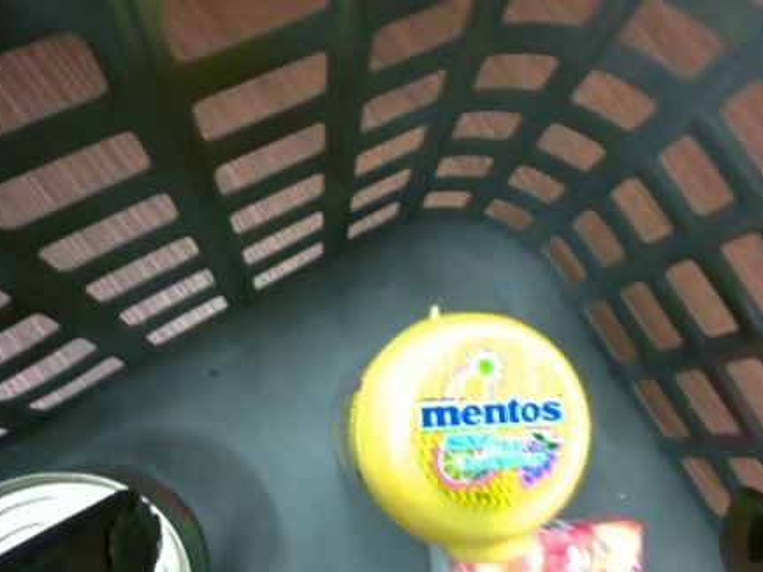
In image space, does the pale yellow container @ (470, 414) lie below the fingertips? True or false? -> false
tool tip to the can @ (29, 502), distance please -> around 13 centimeters
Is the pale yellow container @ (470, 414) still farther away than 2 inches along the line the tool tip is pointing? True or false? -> false
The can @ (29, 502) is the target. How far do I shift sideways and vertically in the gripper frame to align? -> left by 12 centimeters; down by 5 centimeters
